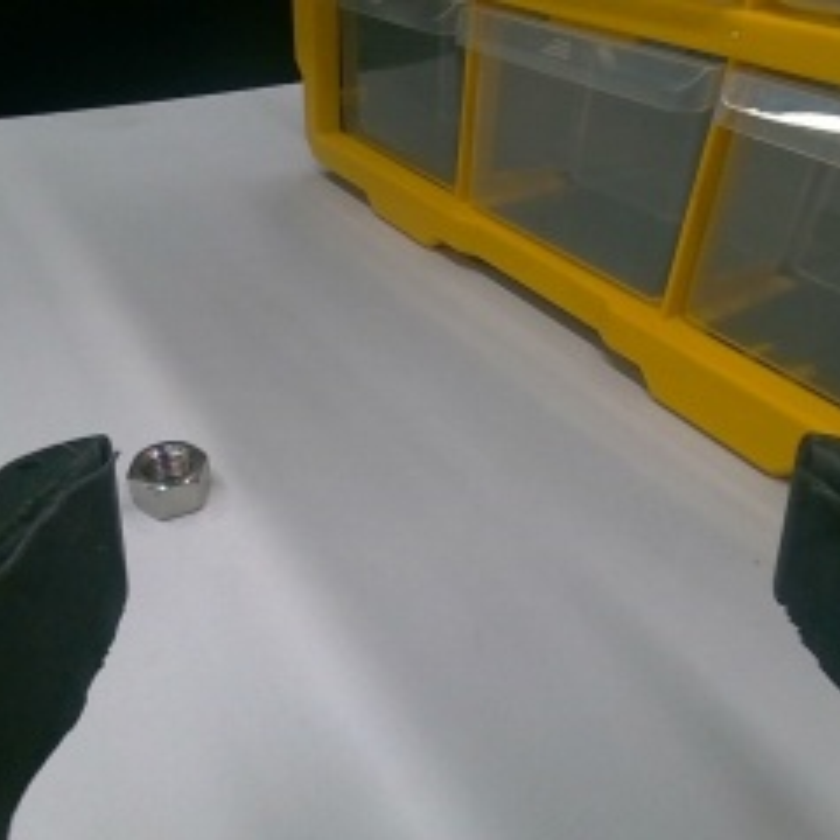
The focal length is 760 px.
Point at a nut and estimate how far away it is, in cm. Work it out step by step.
Location: (166, 467)
Opposite edges: (168, 442), (168, 519)
Size in pixels = 519 - 442 = 77 px
Actual size ≈ 2.2 cm
Distance from the camera = focal length · actual size / size in pixels = 760 · 2.2 / 77 = 21.7 cm
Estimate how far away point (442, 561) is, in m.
0.206
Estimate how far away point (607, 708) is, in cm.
17.2
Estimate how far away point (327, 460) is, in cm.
23.9
